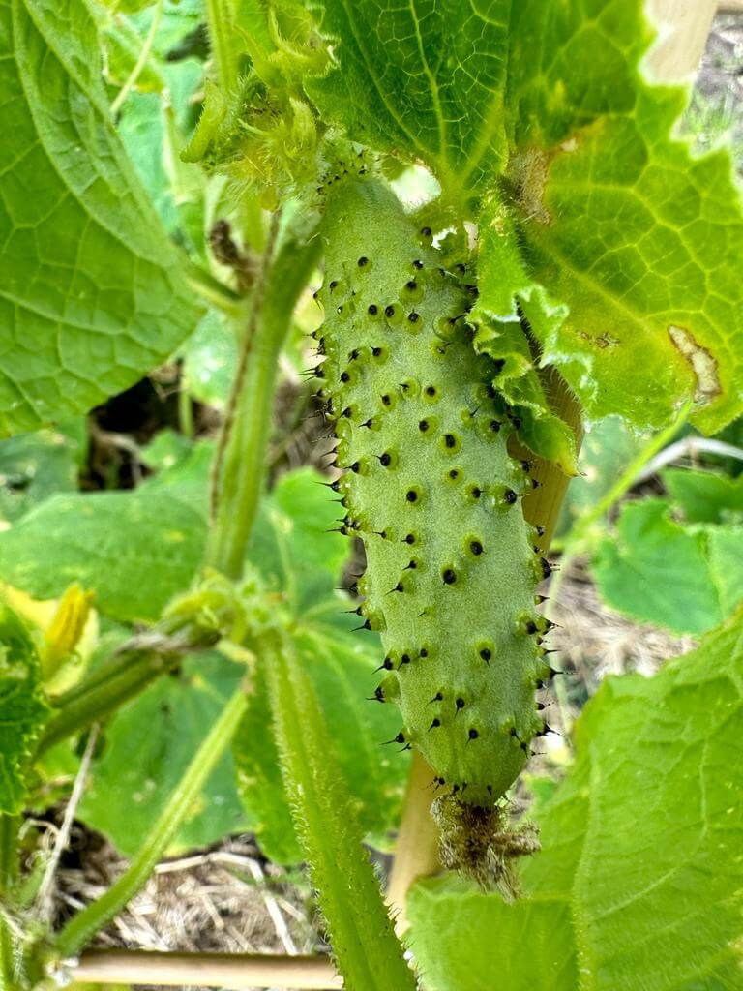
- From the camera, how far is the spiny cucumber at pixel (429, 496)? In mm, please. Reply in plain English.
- Around 204mm.
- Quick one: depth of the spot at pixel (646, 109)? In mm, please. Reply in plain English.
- It's 186mm away.
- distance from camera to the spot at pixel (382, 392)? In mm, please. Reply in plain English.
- Roughly 206mm.
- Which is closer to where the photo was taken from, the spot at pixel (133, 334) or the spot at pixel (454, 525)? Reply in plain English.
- The spot at pixel (454, 525) is closer to the camera.
